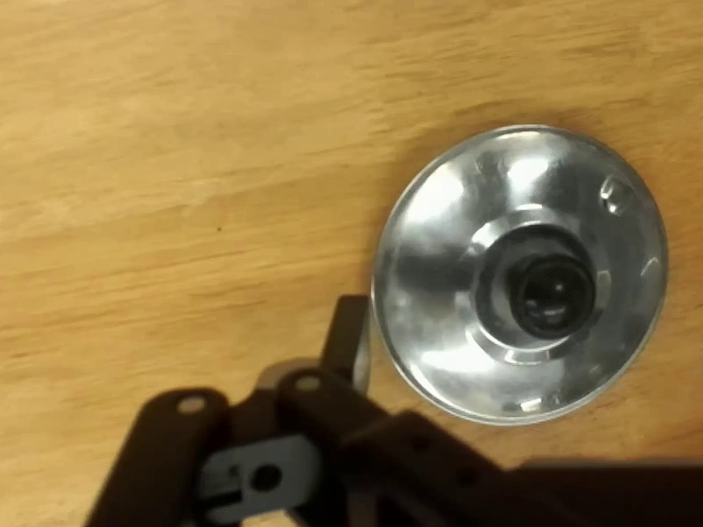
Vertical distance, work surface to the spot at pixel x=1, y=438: 0cm
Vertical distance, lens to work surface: 20cm
